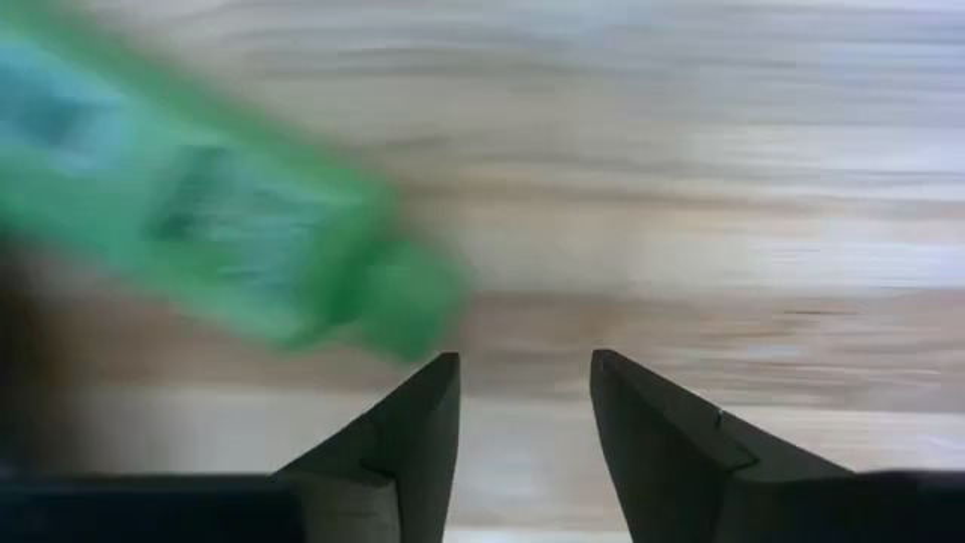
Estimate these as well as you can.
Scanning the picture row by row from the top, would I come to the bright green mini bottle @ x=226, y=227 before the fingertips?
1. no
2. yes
2
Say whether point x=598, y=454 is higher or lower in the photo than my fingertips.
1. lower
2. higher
1
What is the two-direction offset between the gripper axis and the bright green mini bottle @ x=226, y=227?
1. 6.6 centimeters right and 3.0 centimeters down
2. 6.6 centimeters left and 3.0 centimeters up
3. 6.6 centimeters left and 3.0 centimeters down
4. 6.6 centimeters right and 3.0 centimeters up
2
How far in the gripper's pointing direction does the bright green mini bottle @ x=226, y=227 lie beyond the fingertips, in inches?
0.2 inches
